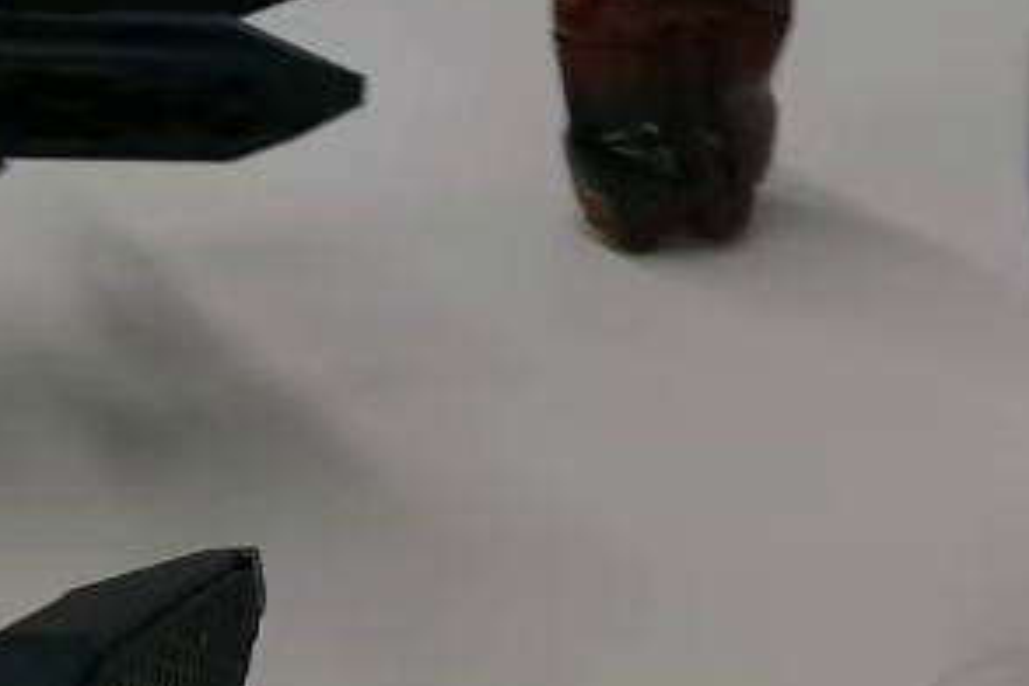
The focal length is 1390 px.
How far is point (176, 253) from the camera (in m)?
0.404
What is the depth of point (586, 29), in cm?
37.5
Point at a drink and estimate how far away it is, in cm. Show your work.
Pixel: (677, 5)
Edge pixels: (565, 78), (768, 78)
Apparent size = 768 − 565 = 203 px
Physical size ≈ 5.8 cm
Depth = focal length × physical size / apparent size = 1390 × 5.8 / 203 = 39.7 cm
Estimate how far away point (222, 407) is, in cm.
33.9
